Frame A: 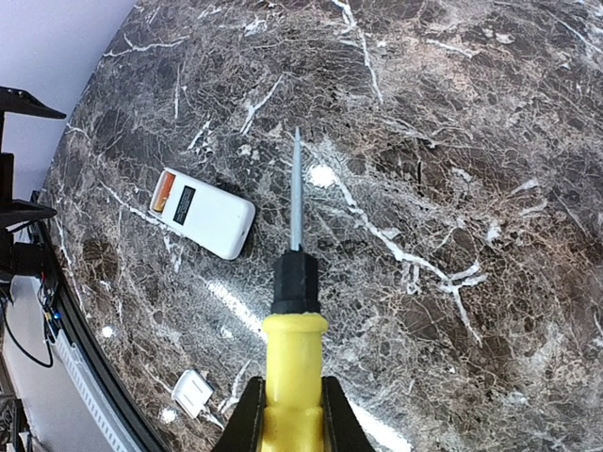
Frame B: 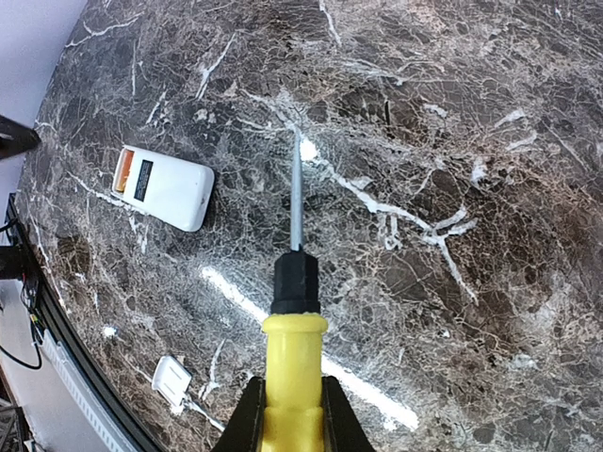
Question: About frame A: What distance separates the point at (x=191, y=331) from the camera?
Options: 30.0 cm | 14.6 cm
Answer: 30.0 cm

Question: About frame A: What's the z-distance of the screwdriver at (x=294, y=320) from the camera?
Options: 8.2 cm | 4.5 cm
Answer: 8.2 cm

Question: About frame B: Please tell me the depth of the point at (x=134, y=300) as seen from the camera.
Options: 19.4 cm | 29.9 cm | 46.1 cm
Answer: 29.9 cm

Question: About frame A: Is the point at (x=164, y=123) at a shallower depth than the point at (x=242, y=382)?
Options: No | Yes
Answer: No

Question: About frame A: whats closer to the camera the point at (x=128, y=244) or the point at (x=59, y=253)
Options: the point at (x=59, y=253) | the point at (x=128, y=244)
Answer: the point at (x=128, y=244)

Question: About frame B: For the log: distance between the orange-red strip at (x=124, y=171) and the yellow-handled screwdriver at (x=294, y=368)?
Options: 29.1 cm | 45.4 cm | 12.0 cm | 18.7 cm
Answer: 29.1 cm

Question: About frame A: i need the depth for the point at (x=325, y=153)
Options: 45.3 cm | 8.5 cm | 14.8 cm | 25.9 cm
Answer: 25.9 cm

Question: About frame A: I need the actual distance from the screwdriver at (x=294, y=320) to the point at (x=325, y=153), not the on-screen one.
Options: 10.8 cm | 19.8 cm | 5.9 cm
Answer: 19.8 cm

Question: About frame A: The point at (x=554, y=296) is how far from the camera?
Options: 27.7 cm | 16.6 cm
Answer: 16.6 cm

